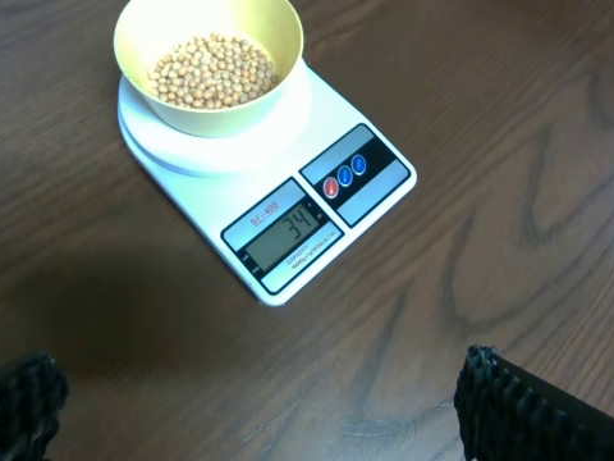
How far left or right should I steer the arm to line up with the bowl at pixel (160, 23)?
7.2 centimeters to the left, approximately.
Left or right: where is the scale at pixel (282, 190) relative to the jaws?
I'd say right.
Does the end effector need a leftward or rightward shift to align with the display?
My answer: right.
Up or down from the gripper's aim in the wrist cam: how far to the bowl?
Target offset 7.5 centimeters up.
how far is the scale in front of gripper along the direction its pointing
I'd say 20.1 centimeters.
